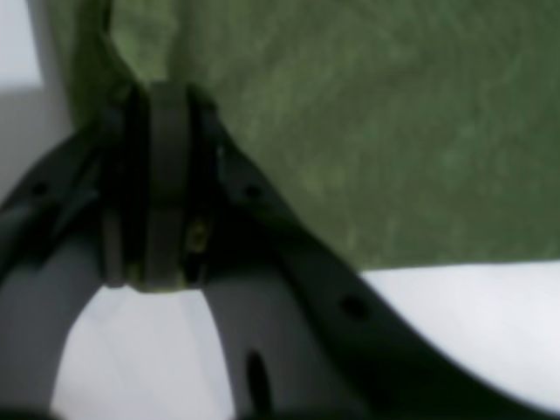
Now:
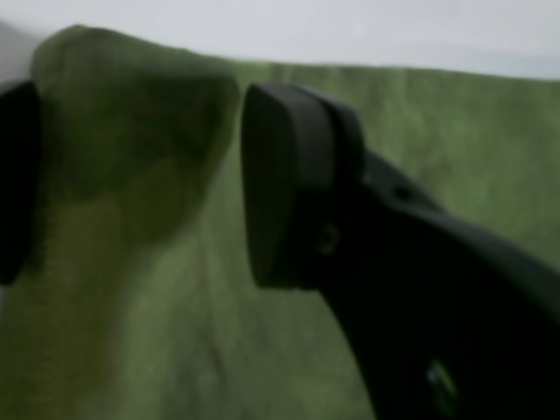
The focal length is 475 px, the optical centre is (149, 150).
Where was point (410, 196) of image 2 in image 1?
on the gripper
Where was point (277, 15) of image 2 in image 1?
out of view
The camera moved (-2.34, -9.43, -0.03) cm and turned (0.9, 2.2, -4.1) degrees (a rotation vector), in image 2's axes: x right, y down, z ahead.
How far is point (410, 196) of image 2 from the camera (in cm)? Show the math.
Match in image 1: it moves with the camera, so can't triangulate
Depth: about 7.7 cm
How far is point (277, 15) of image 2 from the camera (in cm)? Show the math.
Match in image 1: out of view, so can't triangulate
Depth: about 14.8 cm
